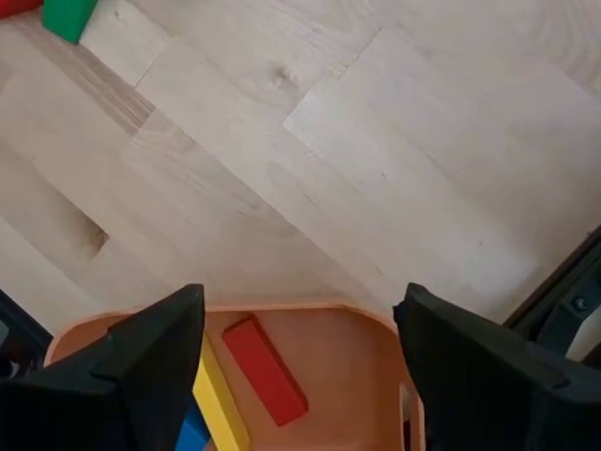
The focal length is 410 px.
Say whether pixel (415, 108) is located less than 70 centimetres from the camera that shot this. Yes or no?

Yes.

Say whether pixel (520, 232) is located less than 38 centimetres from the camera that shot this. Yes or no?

Yes.

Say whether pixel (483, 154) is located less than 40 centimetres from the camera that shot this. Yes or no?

Yes.

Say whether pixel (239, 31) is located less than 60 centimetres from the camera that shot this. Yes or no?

Yes.

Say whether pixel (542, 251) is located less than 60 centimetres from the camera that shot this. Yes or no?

Yes.

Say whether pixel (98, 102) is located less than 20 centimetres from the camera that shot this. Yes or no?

No.

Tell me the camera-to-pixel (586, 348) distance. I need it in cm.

28.3 centimetres.

